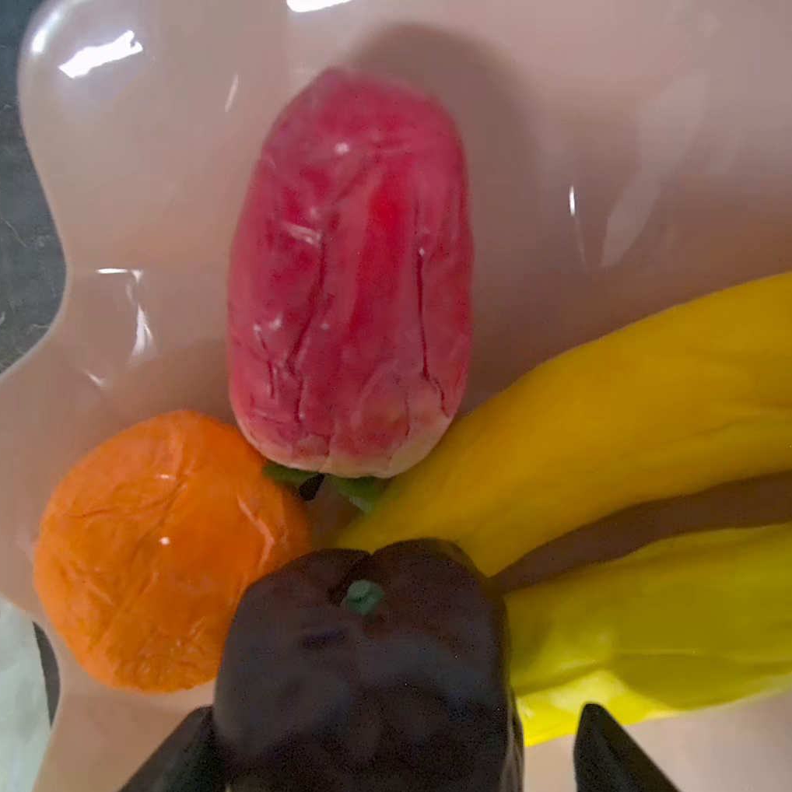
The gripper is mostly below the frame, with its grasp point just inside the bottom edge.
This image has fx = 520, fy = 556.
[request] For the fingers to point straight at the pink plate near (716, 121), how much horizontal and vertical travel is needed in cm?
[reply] 5.1cm right and 9.3cm up.
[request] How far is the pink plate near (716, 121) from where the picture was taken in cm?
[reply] Estimated at 8.1cm.
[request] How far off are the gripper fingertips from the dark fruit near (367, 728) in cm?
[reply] Close to 2.7cm.
